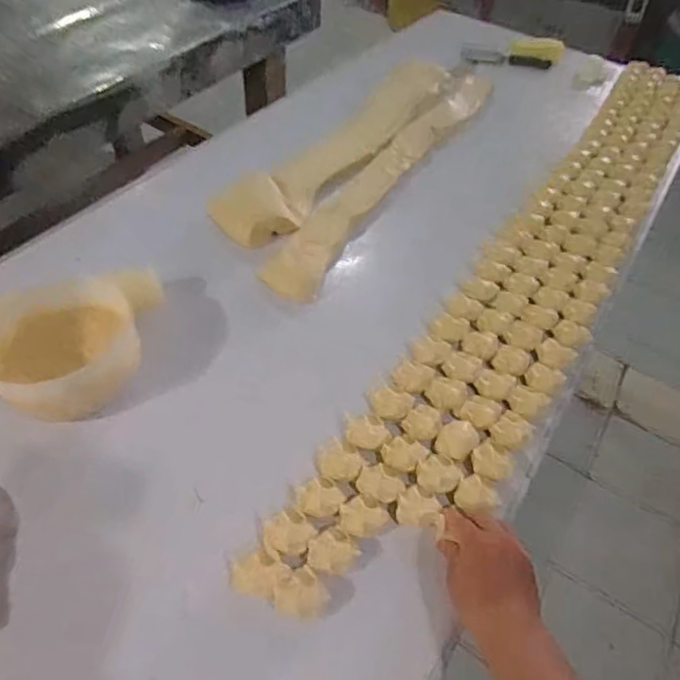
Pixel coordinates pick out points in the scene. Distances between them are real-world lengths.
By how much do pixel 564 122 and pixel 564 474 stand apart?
988 mm

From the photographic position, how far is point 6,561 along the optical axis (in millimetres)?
522

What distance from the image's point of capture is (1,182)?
1.131 metres

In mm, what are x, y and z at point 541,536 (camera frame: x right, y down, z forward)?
(605, 589, 1564)

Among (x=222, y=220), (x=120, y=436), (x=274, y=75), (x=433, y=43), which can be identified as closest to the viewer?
(x=120, y=436)

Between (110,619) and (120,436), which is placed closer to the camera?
(110,619)

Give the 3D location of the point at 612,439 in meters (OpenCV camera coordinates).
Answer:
(0.814, 0.298, 1.554)

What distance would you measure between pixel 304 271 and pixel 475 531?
455mm

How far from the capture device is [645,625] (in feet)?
4.290

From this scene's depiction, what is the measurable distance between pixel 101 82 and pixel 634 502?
1.747 m

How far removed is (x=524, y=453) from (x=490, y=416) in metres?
0.060

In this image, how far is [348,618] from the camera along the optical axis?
525 mm

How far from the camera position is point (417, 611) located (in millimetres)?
539

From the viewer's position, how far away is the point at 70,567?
1.730ft

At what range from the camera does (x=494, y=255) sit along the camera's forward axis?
0.867 m

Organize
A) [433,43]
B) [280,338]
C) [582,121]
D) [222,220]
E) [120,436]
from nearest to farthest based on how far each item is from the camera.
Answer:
1. [120,436]
2. [280,338]
3. [222,220]
4. [582,121]
5. [433,43]

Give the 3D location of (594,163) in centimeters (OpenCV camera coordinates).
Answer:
(52.0, -36.2, 106.5)

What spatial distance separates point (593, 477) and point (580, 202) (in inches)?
34.97

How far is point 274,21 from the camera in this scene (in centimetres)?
145.2

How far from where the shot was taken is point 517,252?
0.874 metres

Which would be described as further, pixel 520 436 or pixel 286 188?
pixel 286 188

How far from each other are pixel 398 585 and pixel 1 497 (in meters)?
0.433

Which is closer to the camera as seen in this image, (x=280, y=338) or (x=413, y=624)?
(x=413, y=624)
